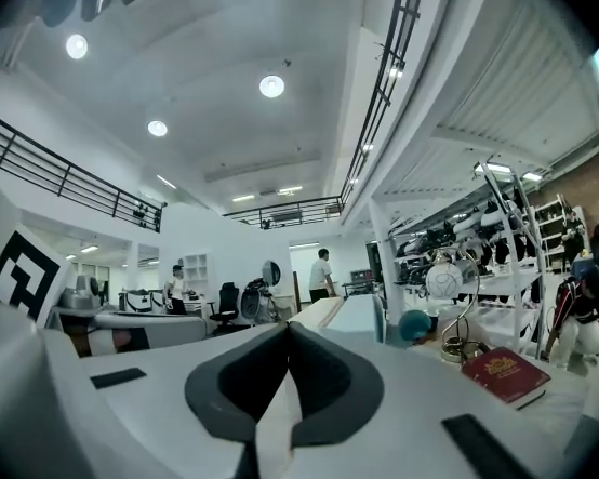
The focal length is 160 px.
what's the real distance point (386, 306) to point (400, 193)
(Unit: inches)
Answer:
~94.7 in
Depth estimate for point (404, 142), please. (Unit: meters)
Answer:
Roughly 1.568 m from the viewpoint.
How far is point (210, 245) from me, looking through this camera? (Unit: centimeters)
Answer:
Estimated at 371.1 cm.
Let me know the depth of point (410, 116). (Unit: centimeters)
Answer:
I'd estimate 132.0 cm.
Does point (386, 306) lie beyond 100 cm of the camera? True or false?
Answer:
true
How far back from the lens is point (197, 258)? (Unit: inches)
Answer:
I'd say 138.6 in.
